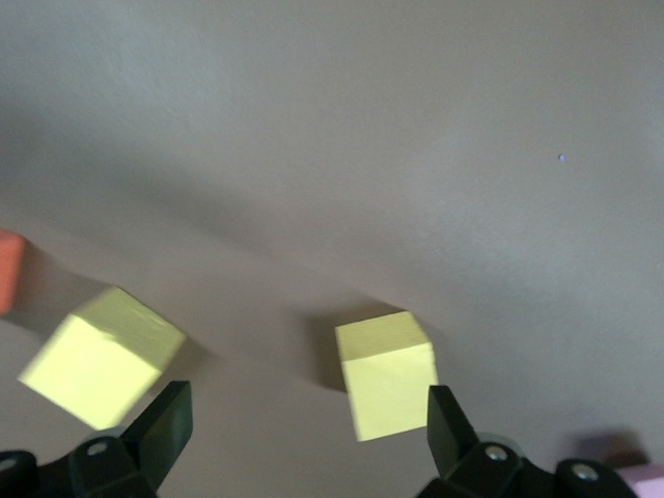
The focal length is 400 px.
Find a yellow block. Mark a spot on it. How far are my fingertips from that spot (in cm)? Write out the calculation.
Where the fingertips would meet: at (309, 405), depth ~ 16.4 cm
Yellow block: at (386, 352), depth ~ 26.5 cm
Forward = object depth - fingertip depth = 26.5 - 16.4 = 10.1 cm
Right of the fingertips ~ 4.4 cm
Down from the fingertips ~ 0.3 cm
Straight-line distance = sqrt(forward**2 + right**2 + down**2) = sqrt(10.1**2 + 4.4**2 + 0.3**2) = 11.0 cm
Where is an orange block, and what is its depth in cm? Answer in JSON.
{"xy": [12, 244], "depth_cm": 28.0}
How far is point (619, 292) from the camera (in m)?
0.332
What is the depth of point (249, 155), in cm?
28.6
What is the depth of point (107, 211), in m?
0.288
